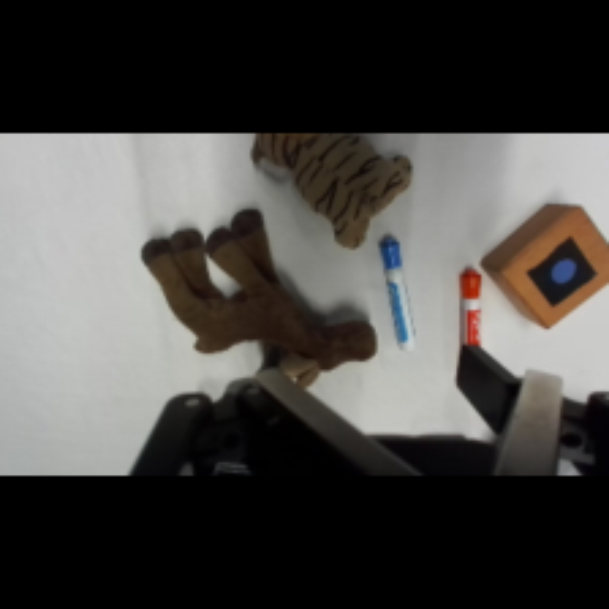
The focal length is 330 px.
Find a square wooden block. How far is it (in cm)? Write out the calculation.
Position in the image: (558, 259)
Opposite edges: (522, 226), (585, 301)
Size in pixels = sqrt((585 - 522)^2 + (301 - 226)^2) = 98 px
Actual size: about 9.1 cm
Distance = focal length * actual size / size in pixels = 330 * 9.1 / 98 = 30.6 cm
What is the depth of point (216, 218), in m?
0.33
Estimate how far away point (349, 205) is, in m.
0.25
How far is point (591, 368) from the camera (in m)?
0.38
